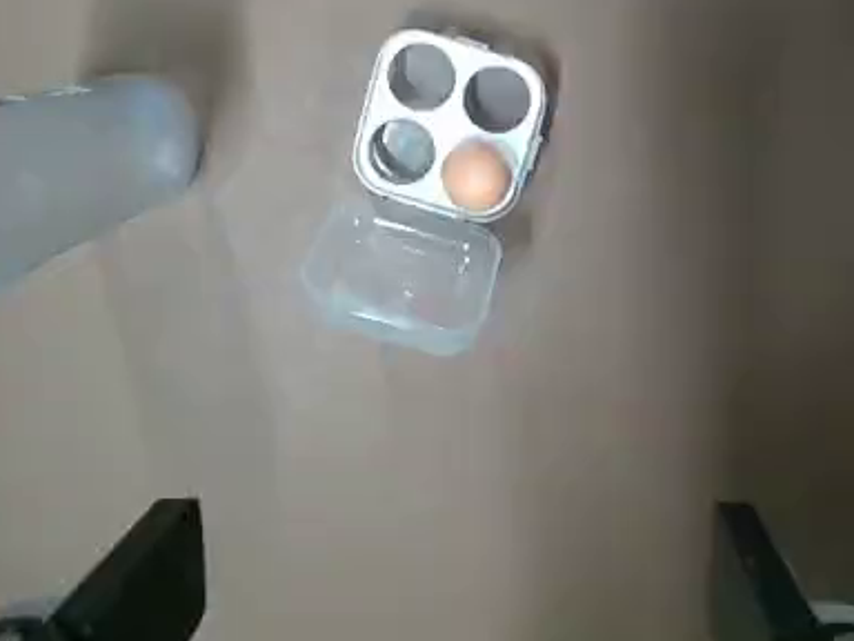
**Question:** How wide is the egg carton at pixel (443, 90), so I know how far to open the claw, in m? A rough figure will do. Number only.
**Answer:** 0.11

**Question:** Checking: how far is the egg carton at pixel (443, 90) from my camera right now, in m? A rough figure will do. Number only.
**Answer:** 0.53

